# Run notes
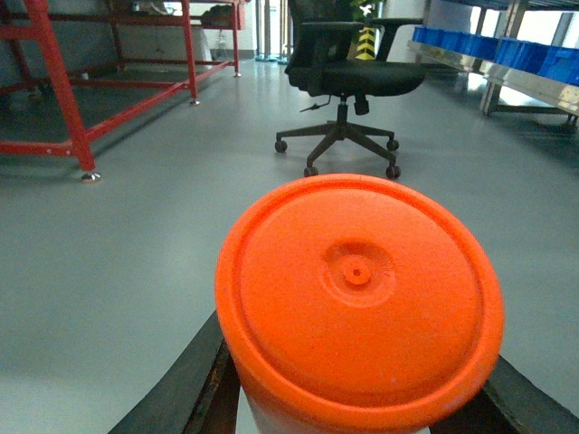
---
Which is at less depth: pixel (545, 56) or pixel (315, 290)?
pixel (315, 290)
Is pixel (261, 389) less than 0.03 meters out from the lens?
no
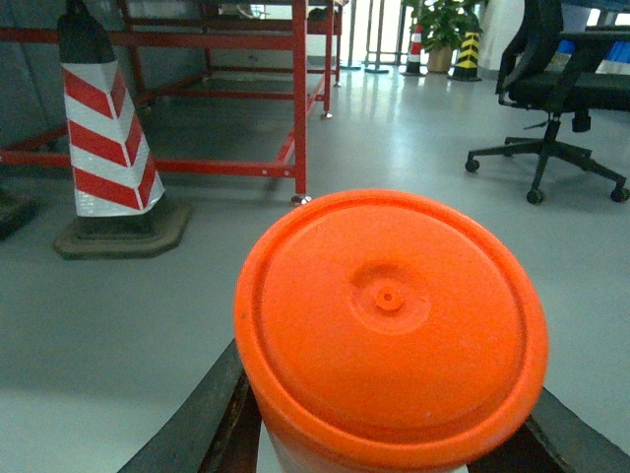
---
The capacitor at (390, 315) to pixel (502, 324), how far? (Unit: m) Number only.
0.018
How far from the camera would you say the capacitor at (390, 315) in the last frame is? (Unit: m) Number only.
0.063
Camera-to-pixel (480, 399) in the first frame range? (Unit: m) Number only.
0.067
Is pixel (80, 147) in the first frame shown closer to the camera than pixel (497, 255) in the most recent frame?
no
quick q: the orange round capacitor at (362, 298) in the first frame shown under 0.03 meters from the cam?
no
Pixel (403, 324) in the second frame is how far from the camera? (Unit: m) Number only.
0.063
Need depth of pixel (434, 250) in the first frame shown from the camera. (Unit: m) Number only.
0.065
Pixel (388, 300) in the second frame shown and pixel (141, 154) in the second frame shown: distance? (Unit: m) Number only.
1.277
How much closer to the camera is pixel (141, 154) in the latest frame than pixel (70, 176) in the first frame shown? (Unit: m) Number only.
0.354
